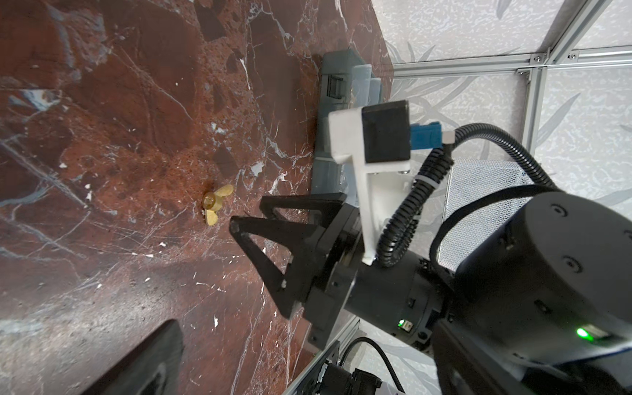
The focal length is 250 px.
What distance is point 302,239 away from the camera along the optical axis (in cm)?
15.5

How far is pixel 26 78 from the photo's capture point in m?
0.115

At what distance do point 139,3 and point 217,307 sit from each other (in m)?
0.246

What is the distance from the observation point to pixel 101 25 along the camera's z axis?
0.451 feet

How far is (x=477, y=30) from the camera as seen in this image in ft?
1.987

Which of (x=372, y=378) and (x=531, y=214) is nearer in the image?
(x=531, y=214)

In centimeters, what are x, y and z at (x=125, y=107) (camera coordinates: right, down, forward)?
(-12.3, -5.5, 15.4)

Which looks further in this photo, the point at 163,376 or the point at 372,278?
the point at 372,278

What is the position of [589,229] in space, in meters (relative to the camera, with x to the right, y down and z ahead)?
(0.117, 0.013, 0.110)

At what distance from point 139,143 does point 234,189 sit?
0.097 meters

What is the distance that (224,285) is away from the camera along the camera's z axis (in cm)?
25.7

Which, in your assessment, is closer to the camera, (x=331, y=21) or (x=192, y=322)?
(x=192, y=322)

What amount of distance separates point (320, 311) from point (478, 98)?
804mm

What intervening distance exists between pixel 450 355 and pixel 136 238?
19.5 cm

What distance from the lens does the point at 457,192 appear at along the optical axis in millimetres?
681

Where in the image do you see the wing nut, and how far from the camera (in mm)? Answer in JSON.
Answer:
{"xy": [216, 205], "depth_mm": 215}

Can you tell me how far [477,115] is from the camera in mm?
720

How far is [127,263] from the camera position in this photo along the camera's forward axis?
0.555ft
